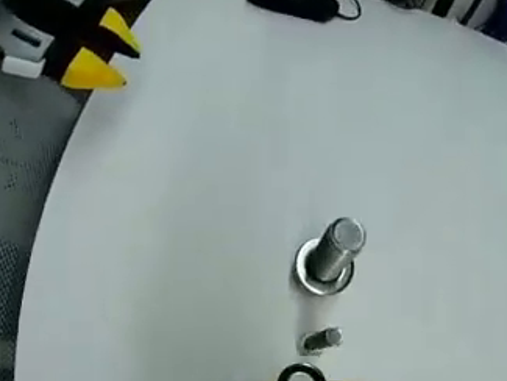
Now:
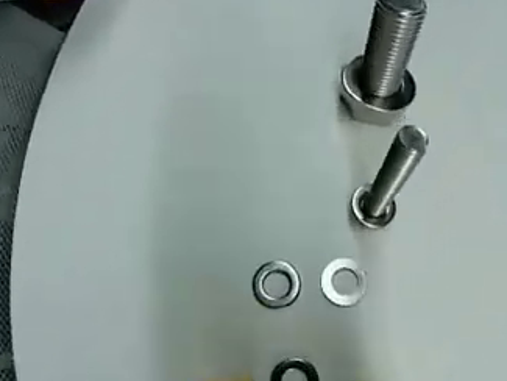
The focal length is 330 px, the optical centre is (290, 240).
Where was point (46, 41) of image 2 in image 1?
[63, 107]
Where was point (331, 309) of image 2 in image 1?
out of view
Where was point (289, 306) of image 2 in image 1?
out of view
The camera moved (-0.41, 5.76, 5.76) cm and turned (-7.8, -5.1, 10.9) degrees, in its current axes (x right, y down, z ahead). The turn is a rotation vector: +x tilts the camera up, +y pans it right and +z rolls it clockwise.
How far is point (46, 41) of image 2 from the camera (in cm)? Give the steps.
Same point in image 1: (63, 107)
Lens distortion: too large to triangulate
Estimated depth ≈ 18.0 cm
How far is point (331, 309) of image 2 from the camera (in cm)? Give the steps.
Same point in image 1: out of view, so can't triangulate
Estimated depth ≈ 13.2 cm
